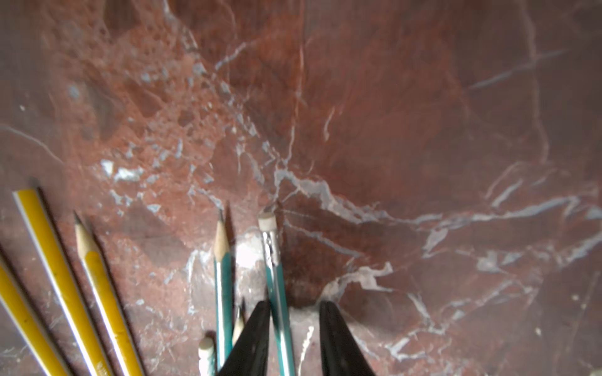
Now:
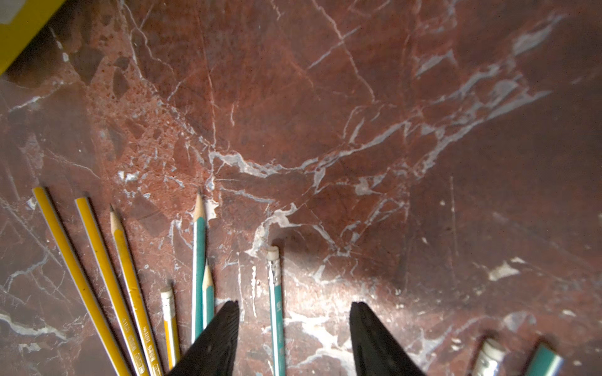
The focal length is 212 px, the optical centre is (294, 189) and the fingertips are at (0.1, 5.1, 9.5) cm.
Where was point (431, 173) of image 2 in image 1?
[577, 264]
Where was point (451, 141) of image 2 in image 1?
out of view
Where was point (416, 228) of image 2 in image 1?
[534, 318]
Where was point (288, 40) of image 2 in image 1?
[452, 35]
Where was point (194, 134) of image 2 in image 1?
[256, 136]
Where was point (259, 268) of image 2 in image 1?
[318, 329]
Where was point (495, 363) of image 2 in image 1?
out of view
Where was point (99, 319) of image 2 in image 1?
[49, 357]
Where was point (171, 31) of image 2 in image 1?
out of view
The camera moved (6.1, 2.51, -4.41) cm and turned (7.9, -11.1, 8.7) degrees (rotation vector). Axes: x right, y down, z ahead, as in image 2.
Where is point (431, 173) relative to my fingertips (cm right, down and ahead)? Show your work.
Same point in image 1: (577, 264)
Lens distortion: small
Corrected for the turn = (577, 264) rotated by (-7.9, 11.1, -8.7) degrees = (777, 267)
Disparity in x = 777 − 431 = 346 px
Pixels from centre = 777 − 294 = 483 px
Depth = (focal length × move right − pixels from centre × move ahead) / disparity = (212 × 6.1 − 483 × (-4.41)) / 346 = (1293.2 − (-2130.03)) / 346 = 3423.23 / 346 = 9.9 cm
Right of the camera = (x − centre x) × depth / focal length = (431 − 294) × 9.9 / 212 = 6.4 cm
Down from the camera = (y − centre y) × depth / focal length = (173 − 189) × 9.9 / 212 = -0.7 cm
From the fingertips = (right, down, depth) − fingertips = (6.4, -0.7, 9.9) − (0.1, 5.1, 9.5) = (6.3, -5.8, 0.4) cm
Would closing now pinch that exact spot? no
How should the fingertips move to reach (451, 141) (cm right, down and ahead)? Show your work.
Same point in image 1: out of view, so can't triangulate
Depth by eye ≈ 9.5 cm
Right of the camera ≈ 7.1 cm
Down from the camera ≈ -2.0 cm
From the fingertips = (right, down, depth) − fingertips = (7.1, -2.0, 9.5) − (0.1, 5.1, 9.5) = (7.0, -7.1, 0.0) cm
Would closing now pinch that exact spot? no
